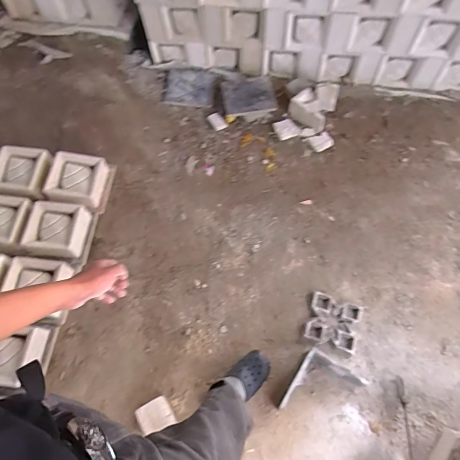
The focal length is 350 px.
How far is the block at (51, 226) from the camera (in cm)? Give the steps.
Edge pixels: (24, 229), (89, 229)
True span ≈ 27.9 cm
Span in pixels = 89 − 24 = 65 px
Distance from the camera = focal length × true span ÷ span in pixels = 350 × 27.9 ÷ 65 = 150.2 cm
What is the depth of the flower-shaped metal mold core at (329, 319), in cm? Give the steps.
Edge pixels: (304, 325), (356, 339)
True span ≈ 21.0 cm
Span in pixels = √((356 − 304)² + (339 − 325)²) = 54 px
Distance from the camera = focal length × true span ÷ span in pixels = 350 × 21.0 ÷ 54 = 136.1 cm
